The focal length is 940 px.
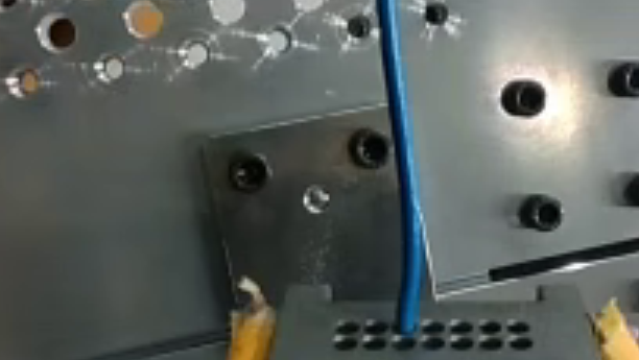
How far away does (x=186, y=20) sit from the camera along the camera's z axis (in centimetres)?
23.4

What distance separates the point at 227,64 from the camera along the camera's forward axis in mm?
236

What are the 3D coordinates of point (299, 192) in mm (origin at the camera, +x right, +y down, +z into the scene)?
(-5, 3, 235)

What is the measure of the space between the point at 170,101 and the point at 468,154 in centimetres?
7.6

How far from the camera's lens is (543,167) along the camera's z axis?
0.803ft

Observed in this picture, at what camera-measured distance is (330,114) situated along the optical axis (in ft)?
0.780

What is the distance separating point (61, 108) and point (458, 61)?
0.098 metres

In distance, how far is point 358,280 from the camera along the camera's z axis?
0.781 feet

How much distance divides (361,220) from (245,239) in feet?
0.095

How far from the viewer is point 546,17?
0.790 feet

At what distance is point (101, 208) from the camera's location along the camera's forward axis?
0.237 meters

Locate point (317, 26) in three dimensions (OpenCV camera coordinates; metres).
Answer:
(0.000, -0.038, 0.236)

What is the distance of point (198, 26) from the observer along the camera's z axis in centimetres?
23.4

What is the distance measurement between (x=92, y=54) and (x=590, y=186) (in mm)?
130

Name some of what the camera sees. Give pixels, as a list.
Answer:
- dark connector (430, 355)
